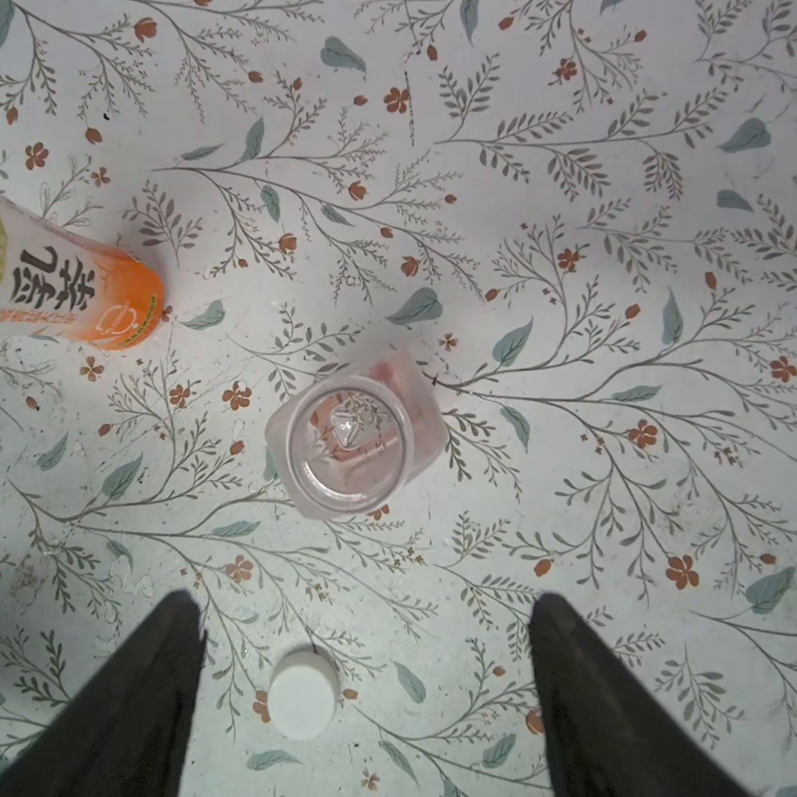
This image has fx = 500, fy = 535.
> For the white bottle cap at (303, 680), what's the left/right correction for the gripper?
Left: 3.6 cm.
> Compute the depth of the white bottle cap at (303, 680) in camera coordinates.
About 28.5 cm.
